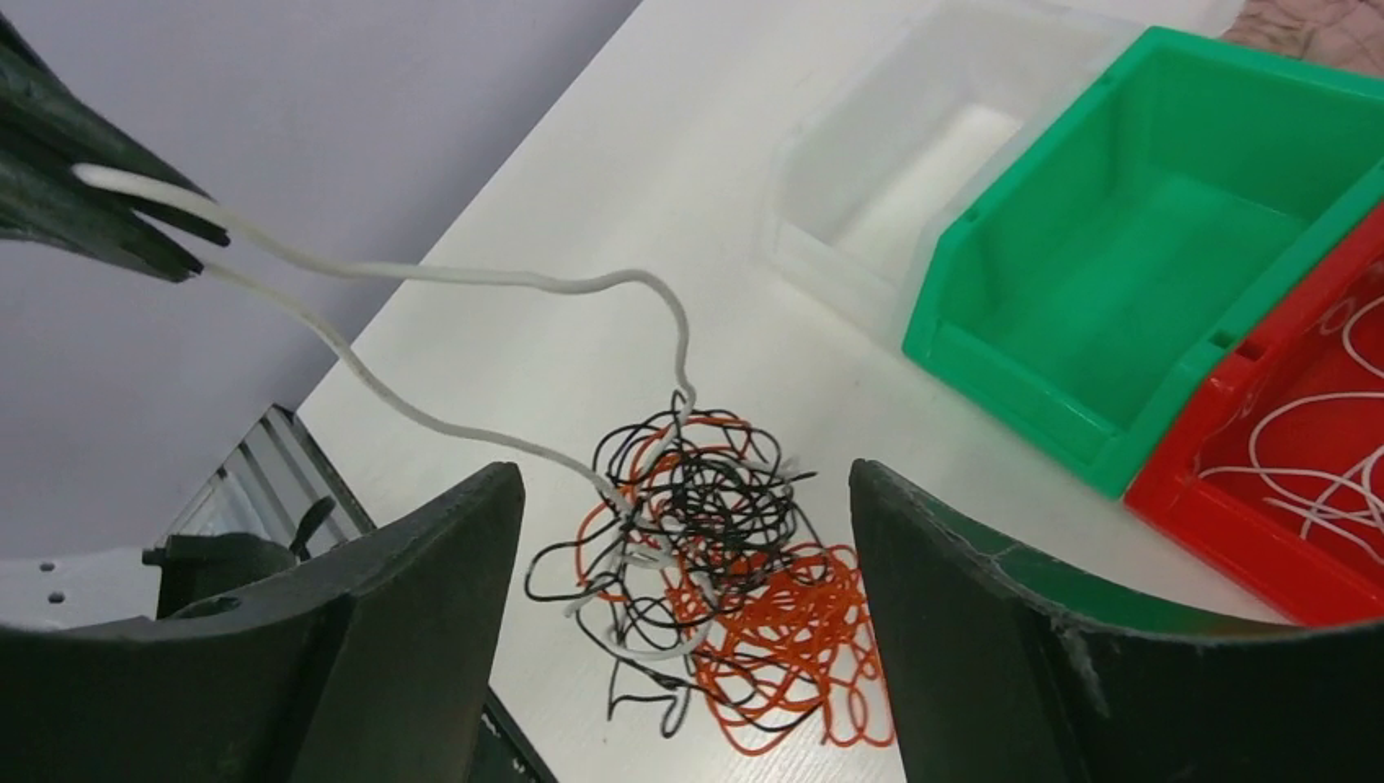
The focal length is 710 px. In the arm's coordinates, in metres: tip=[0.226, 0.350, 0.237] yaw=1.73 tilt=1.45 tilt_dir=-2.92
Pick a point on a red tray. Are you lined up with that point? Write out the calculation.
Red tray: at (1309, 571)
Spot straight below the gripper: (902, 659)
Error right in the picture ≈ 0.148 m
Error up in the picture ≈ 0.010 m
Picture right, in the arm's axes = (cos(yaw), sin(yaw)) = (cos(1.73), sin(1.73)) = (-0.159, 0.987)
Picture up, in the arm's axes = (-sin(yaw), cos(yaw)) = (-0.987, -0.159)
Move = error right · picture right + error up · picture up = 0.148 · (-0.159, 0.987) + 0.010 · (-0.987, -0.159) = (-0.033, 0.144) m
New position = tip + move = (0.226, 0.350) + (-0.033, 0.144) = (0.193, 0.494) m
Distance to move = √((-0.033)² + 0.144²) = 0.148 m
Lined up (within 0.02 m)? 0.148 ≥ 0.02, so no
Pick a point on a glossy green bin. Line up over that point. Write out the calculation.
Glossy green bin: at (1184, 194)
Spot straight below the gripper: (902, 659)
Error right in the picture ≈ 0.178 m
Error up in the picture ≈ 0.212 m
Picture right, in the arm's axes = (cos(yaw), sin(yaw)) = (cos(1.73), sin(1.73)) = (-0.159, 0.987)
Picture up, in the arm's axes = (-sin(yaw), cos(yaw)) = (-0.987, -0.159)
Move = error right · picture right + error up · picture up = 0.178 · (-0.159, 0.987) + 0.212 · (-0.987, -0.159) = (-0.238, 0.142) m
New position = tip + move = (0.226, 0.350) + (-0.238, 0.142) = (-0.012, 0.492) m
Distance to move = √((-0.238)² + 0.142²) = 0.277 m
Lined up before moving (within 0.02 m)? 0.277 ≥ 0.02, so no
